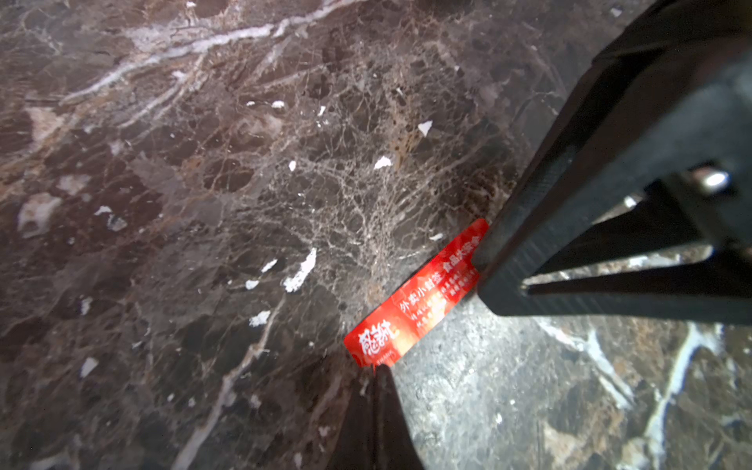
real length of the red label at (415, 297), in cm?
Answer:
~6.4 cm
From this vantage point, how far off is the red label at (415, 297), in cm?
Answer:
~11.0 cm
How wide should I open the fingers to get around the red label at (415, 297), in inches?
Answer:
~0.8 in
